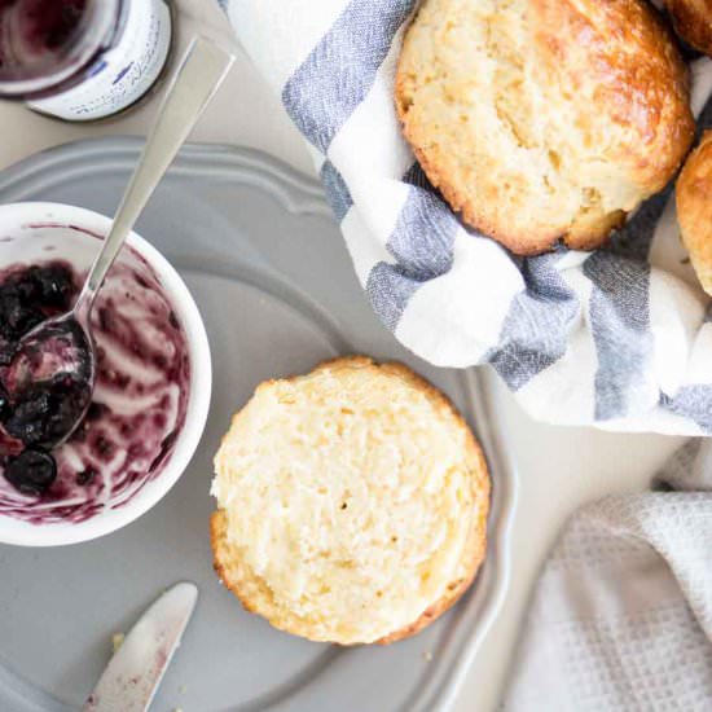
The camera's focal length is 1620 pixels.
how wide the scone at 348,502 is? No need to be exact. 75 millimeters
